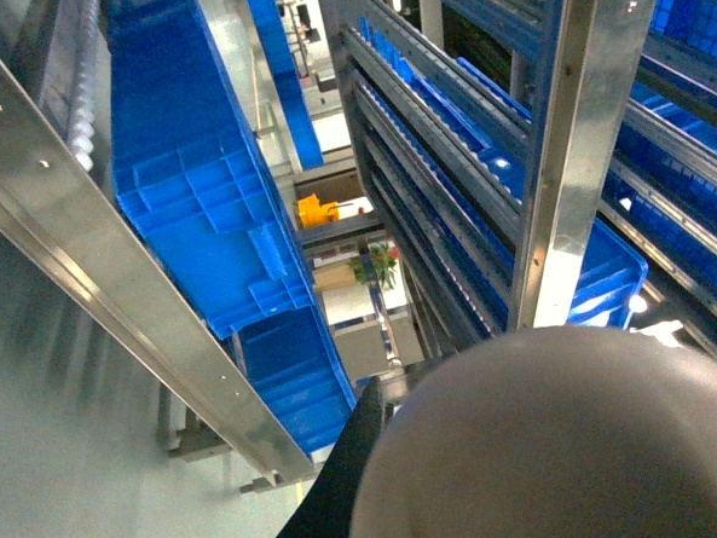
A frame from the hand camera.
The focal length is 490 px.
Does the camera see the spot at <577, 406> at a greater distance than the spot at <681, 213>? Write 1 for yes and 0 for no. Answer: 0
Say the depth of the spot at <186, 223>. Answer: 59.2 cm
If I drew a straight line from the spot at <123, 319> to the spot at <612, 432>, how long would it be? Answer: 60.4 cm
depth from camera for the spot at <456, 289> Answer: 119.5 cm
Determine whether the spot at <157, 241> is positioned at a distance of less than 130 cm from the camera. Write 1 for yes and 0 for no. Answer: 1
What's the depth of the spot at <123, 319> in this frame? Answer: 58.1 cm
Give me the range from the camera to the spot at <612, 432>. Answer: 6.7 cm
